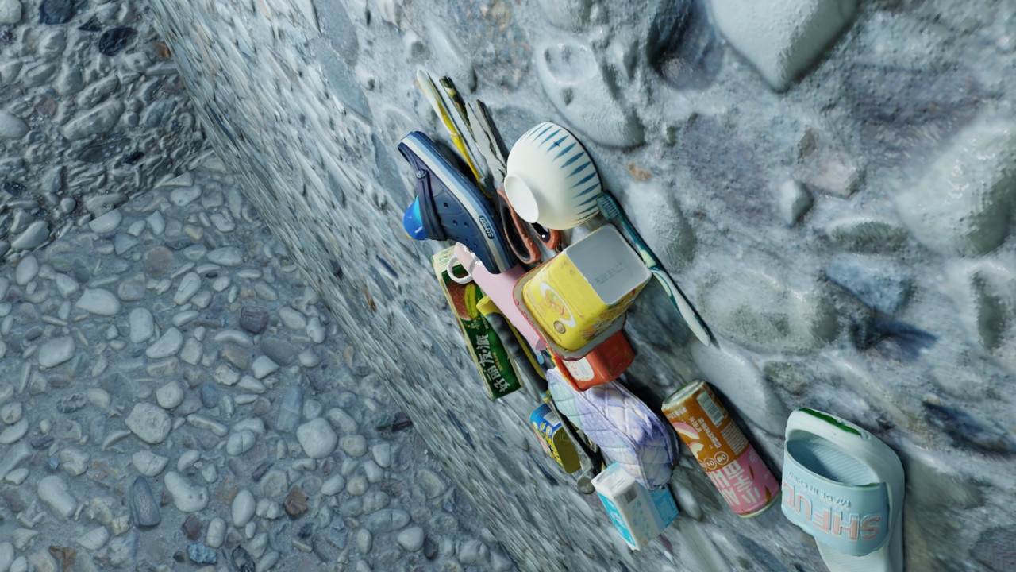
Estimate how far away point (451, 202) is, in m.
0.959
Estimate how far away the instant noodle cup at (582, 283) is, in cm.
79.9
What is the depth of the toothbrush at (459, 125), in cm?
96.3
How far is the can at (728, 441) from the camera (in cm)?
79.1
